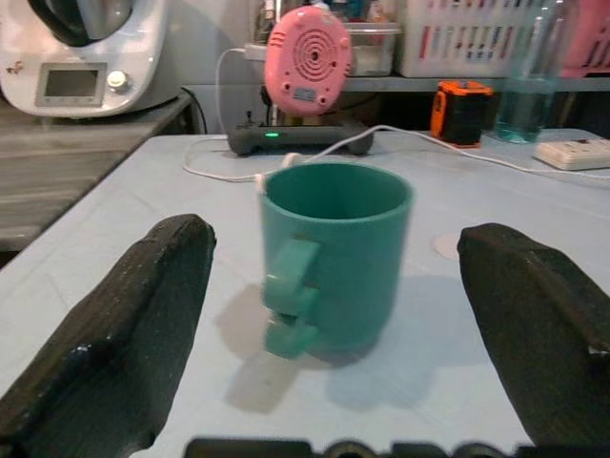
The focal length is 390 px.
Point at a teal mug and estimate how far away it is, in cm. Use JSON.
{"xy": [316, 236], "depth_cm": 17.1}
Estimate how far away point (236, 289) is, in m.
0.273
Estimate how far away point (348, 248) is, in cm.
17.1
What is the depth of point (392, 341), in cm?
22.9
